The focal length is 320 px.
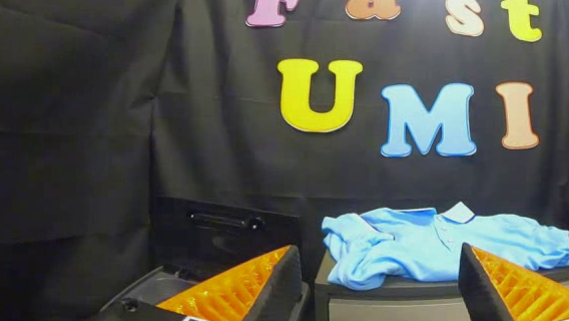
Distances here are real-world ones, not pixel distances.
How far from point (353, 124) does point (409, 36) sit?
1.519 feet

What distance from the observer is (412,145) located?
3.586 feet

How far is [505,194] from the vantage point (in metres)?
0.980

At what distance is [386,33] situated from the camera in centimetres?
113.0

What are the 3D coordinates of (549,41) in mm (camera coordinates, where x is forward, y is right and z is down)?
(897, 1055, -544)

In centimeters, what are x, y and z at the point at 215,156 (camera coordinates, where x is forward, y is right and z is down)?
(117.7, -25.6, -0.8)

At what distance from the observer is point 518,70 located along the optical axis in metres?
0.951

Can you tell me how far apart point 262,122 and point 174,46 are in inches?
20.84

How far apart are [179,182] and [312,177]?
500mm

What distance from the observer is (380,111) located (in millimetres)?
1127

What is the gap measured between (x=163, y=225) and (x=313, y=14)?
104.7 cm

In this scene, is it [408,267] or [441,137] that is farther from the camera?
[441,137]

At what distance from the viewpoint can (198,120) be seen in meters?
1.181

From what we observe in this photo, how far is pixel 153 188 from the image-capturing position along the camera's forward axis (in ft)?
3.817

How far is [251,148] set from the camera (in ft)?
3.849

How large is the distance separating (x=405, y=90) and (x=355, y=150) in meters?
0.318

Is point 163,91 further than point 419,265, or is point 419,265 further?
point 163,91

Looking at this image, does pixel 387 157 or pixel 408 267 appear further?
pixel 387 157

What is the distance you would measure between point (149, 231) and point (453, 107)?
1241 millimetres

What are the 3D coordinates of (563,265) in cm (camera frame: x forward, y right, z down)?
(26.2, 31.3, 16.9)

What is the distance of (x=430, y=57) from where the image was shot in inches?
42.23
